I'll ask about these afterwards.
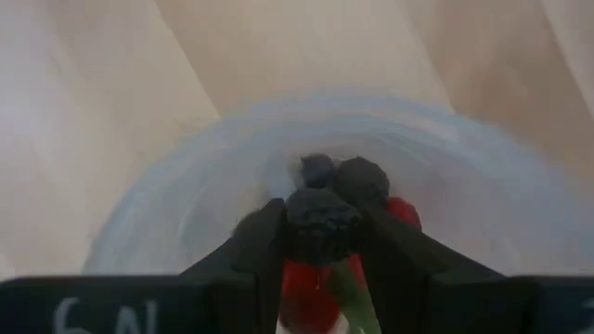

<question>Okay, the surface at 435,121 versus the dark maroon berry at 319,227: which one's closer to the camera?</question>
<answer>the dark maroon berry at 319,227</answer>
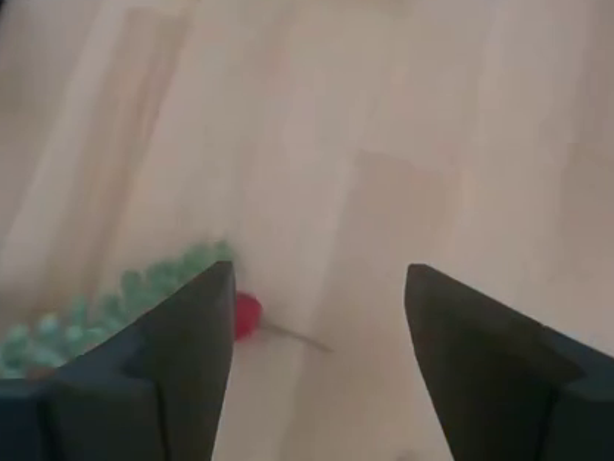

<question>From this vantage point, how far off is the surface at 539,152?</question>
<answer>8.9 inches</answer>
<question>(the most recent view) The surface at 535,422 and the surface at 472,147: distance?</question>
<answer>6.9 inches</answer>
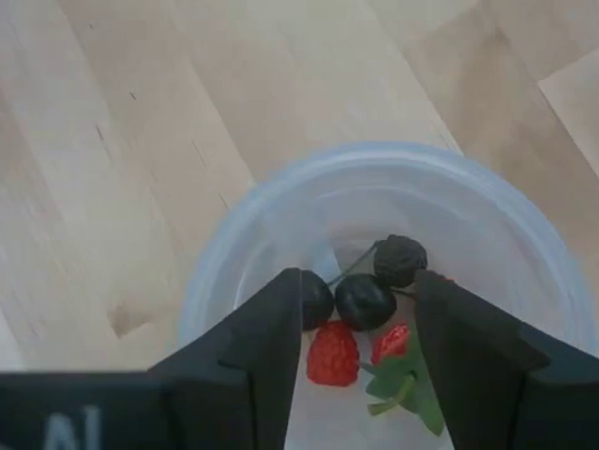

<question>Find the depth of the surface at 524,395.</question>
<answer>2.2 inches</answer>
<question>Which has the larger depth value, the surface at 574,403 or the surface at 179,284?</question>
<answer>the surface at 179,284</answer>
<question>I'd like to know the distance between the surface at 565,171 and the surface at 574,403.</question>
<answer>6.5 inches</answer>
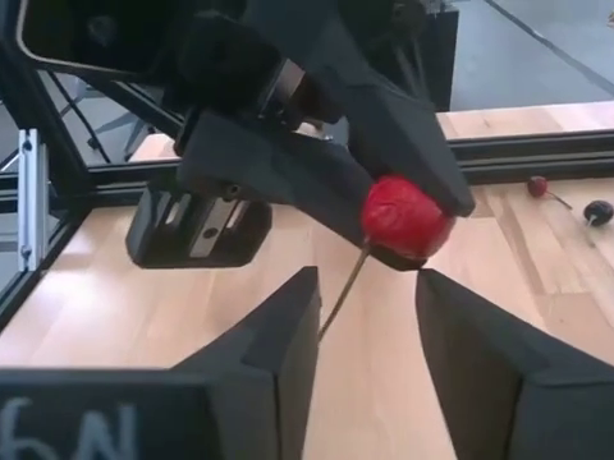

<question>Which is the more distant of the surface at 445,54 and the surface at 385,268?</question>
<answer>the surface at 445,54</answer>
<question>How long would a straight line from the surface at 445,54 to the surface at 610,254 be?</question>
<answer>96.6 inches</answer>
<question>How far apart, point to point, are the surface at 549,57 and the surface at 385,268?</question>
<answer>137.7 inches</answer>
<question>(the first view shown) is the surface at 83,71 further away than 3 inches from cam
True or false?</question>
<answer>true</answer>
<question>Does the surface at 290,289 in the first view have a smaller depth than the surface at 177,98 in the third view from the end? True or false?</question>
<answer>true</answer>
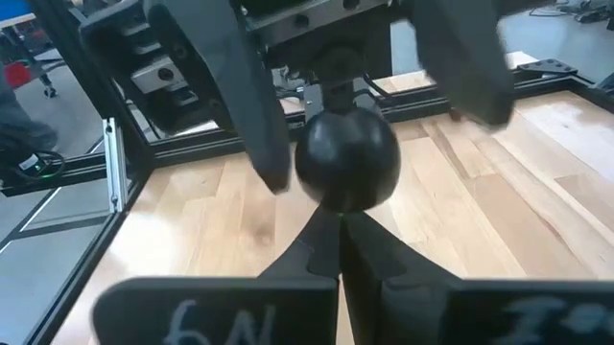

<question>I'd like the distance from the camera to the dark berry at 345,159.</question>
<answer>3.2 inches</answer>
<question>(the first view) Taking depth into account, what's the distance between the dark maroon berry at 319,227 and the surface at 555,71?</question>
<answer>4.9 inches</answer>
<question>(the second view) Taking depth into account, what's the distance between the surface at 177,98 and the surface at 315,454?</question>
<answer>6.6 inches</answer>
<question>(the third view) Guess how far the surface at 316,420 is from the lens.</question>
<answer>7.2 inches</answer>
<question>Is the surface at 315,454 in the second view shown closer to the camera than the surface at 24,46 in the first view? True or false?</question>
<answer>false</answer>
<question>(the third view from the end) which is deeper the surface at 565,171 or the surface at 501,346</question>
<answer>the surface at 565,171</answer>
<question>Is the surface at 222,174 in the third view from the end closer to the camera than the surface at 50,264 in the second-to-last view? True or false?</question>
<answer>true</answer>
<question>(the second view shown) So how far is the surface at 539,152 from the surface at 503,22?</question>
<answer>2.7 inches</answer>
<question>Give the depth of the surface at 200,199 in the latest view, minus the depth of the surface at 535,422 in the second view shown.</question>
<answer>15.8 inches</answer>
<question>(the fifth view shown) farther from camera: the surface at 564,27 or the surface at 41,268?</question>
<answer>the surface at 564,27</answer>
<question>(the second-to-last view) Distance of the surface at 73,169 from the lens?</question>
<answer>19.5 inches</answer>
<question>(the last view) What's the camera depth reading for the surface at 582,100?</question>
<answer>18.6 inches</answer>
